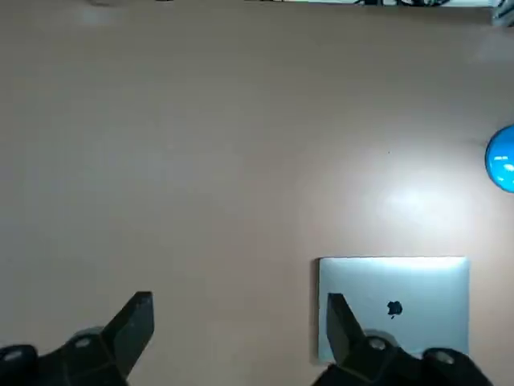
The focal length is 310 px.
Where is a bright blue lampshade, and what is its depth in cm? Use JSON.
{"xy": [500, 148], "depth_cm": 61.6}
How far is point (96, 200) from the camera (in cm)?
62.7
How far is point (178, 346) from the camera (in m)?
0.63
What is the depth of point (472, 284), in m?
0.63
